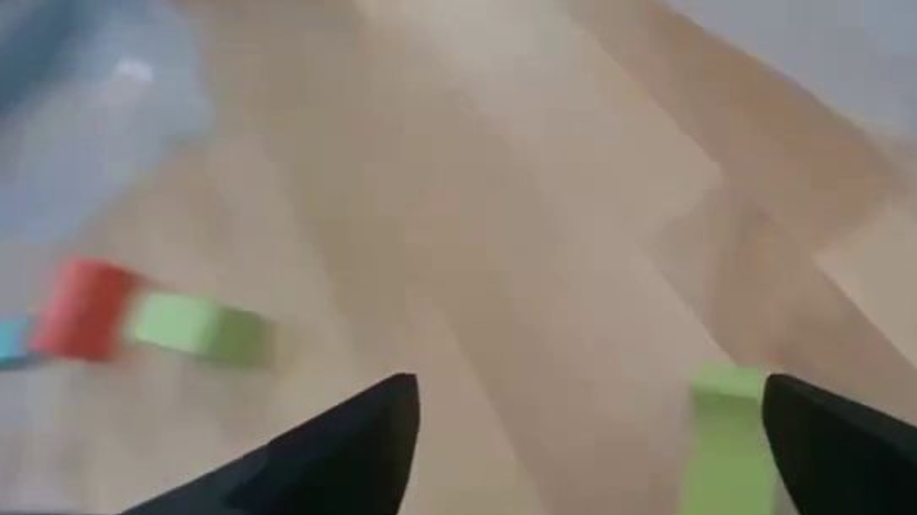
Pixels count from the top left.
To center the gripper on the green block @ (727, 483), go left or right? I'm going with right.
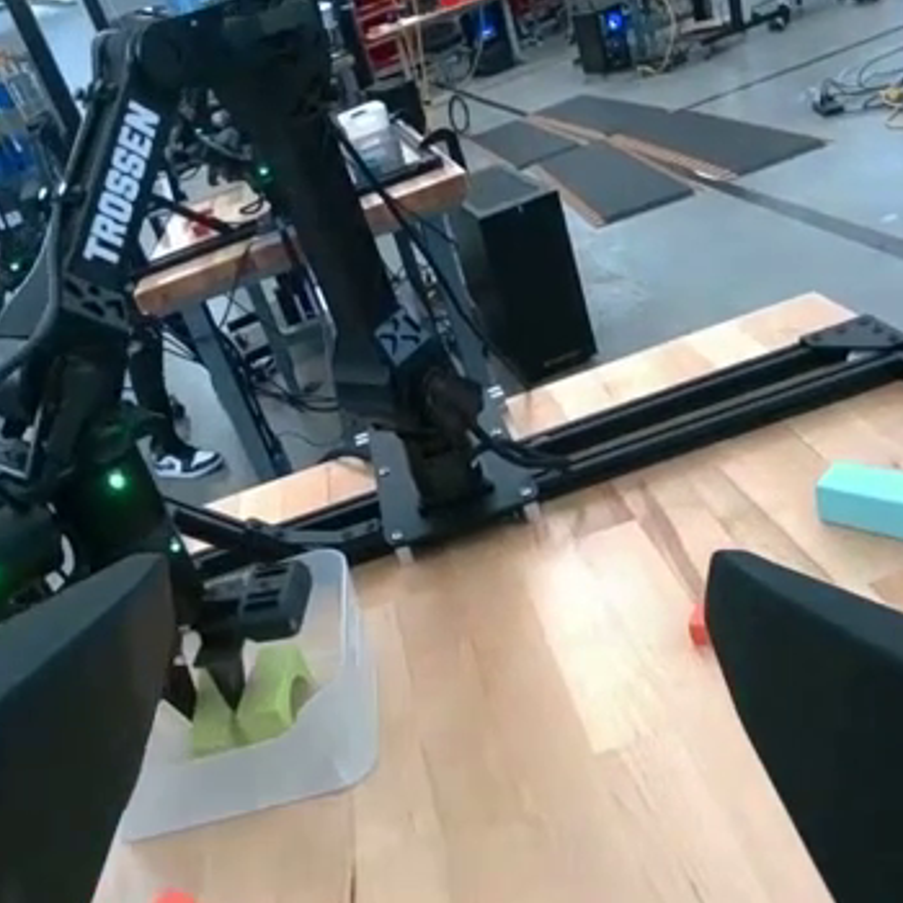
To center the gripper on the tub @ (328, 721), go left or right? I'm going with left.
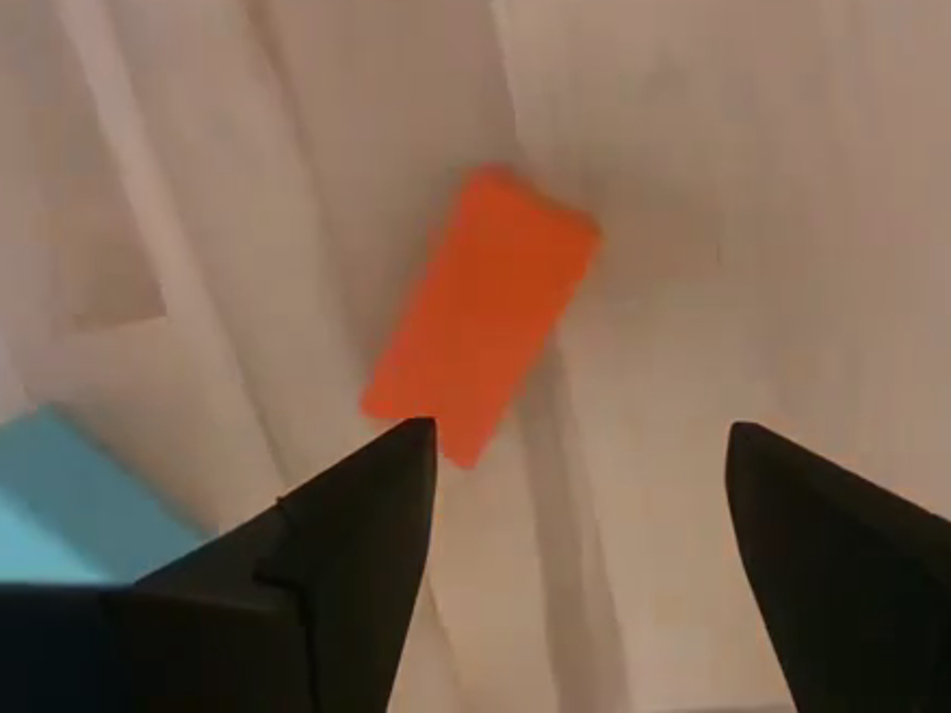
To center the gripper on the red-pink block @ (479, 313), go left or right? I'm going with left.
